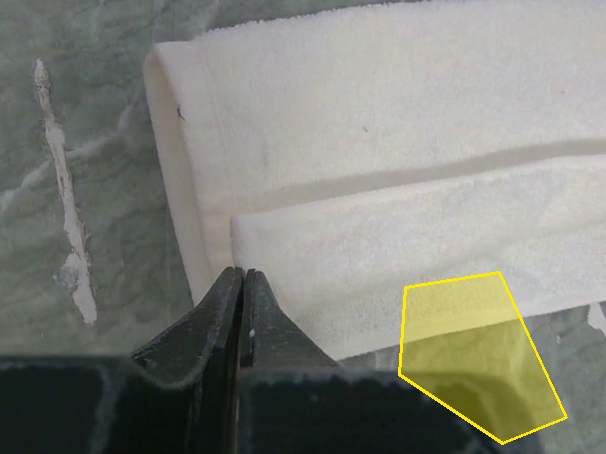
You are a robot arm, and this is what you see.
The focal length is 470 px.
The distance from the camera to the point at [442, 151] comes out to 21.5 centimetres.
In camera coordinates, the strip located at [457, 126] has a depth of 21.9 centimetres.
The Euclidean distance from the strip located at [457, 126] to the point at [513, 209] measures 4.5 centimetres.
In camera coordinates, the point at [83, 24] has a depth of 18.4 centimetres.
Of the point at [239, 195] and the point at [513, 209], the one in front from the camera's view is the point at [239, 195].
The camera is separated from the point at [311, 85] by 20.1 centimetres.
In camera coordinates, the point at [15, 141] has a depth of 16.9 centimetres.
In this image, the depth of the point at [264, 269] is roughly 17.7 centimetres.
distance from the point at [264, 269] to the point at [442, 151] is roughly 9.9 centimetres
